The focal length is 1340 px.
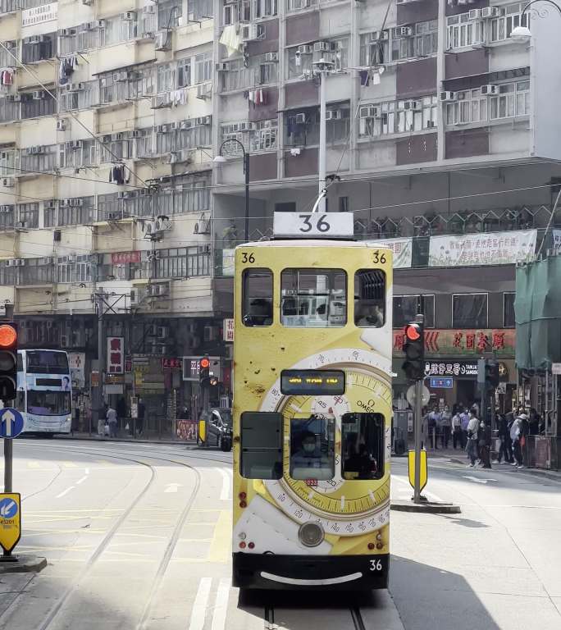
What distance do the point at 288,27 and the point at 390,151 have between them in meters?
7.94

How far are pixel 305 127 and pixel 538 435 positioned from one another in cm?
1896

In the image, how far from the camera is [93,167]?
205ft

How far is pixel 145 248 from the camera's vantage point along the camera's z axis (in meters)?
60.0

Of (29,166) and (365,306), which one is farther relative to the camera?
(29,166)

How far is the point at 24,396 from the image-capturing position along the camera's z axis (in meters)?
53.3

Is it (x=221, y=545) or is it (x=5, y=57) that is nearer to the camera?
(x=221, y=545)

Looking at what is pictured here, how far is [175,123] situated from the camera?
58.6 meters

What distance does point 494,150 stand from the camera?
45.3m

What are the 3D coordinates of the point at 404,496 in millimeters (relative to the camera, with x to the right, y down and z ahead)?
(2358, 3447, 25516)

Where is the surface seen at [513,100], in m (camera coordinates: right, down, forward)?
(7.76, -7.16, 44.88)

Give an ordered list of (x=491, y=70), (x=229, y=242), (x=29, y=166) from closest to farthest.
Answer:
(x=491, y=70), (x=229, y=242), (x=29, y=166)

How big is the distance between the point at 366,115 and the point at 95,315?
18844 mm

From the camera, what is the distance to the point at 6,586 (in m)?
14.6

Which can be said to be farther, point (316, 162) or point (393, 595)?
point (316, 162)

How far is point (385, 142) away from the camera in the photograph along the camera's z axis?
48812 millimetres

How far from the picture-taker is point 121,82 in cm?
6141

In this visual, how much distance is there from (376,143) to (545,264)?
42.3 ft

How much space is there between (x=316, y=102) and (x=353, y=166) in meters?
3.28

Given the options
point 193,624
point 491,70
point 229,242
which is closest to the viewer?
point 193,624

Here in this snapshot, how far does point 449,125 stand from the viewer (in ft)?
152

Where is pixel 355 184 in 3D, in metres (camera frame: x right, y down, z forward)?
(2.95, -5.10, 52.78)

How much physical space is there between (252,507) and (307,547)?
0.66 m
